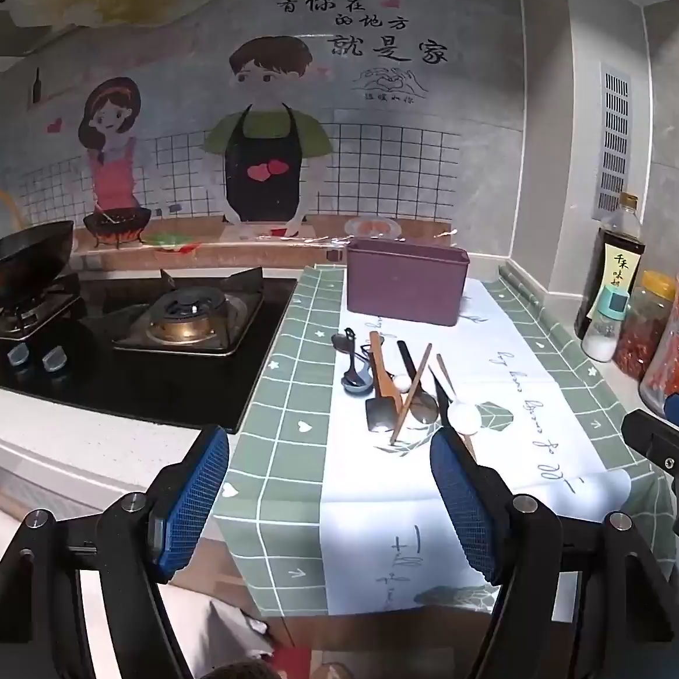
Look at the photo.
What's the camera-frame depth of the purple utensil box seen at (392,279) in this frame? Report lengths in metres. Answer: 0.536 m
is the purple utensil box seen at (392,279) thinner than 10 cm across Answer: nope
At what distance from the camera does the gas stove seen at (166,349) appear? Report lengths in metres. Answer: 0.462 m
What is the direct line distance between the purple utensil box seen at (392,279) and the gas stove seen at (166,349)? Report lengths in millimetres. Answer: 348 mm
